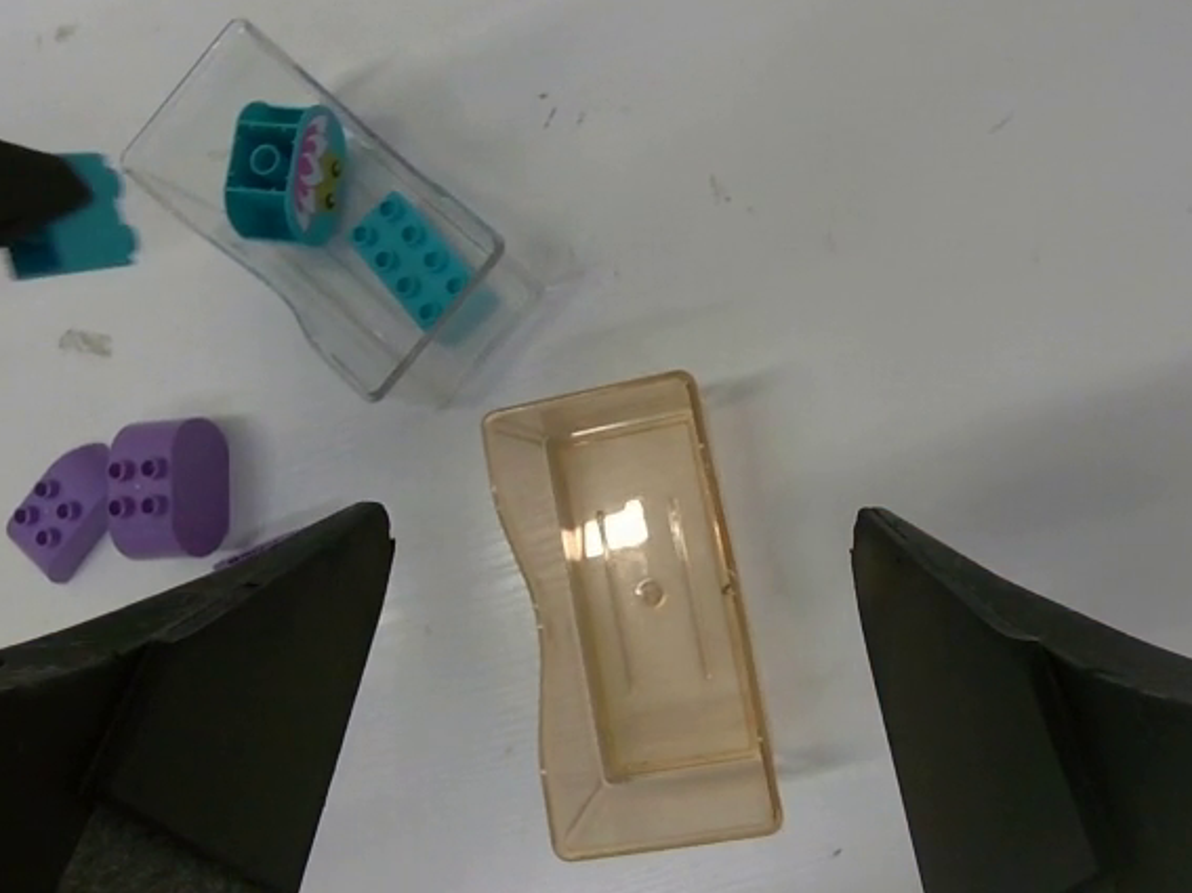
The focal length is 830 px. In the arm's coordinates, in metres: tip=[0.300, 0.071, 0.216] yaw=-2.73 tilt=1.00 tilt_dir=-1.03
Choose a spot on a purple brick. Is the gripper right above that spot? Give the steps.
Purple brick: pixel (171, 463)
Spot straight below the gripper: (735, 522)
Offset right in the image ~ -0.236 m
Offset up in the image ~ 0.024 m
Image right, in the arm's axes = (cos(yaw), sin(yaw)) = (cos(-2.73), sin(-2.73)) = (-0.916, -0.400)
Image up, in the arm's axes = (-sin(yaw), cos(yaw)) = (0.400, -0.916)
Move = offset right * image right + offset up * image up = -0.236 * (-0.916, -0.400) + 0.024 * (0.400, -0.916) = (0.226, 0.072) m
Target = tip + move = (0.300, 0.071) + (0.226, 0.072) = (0.526, 0.143) m
Distance to move = sqrt(0.226**2 + 0.072**2) = 0.237 m
Lined up (within 0.02 m)? 0.237 >= 0.02, so no
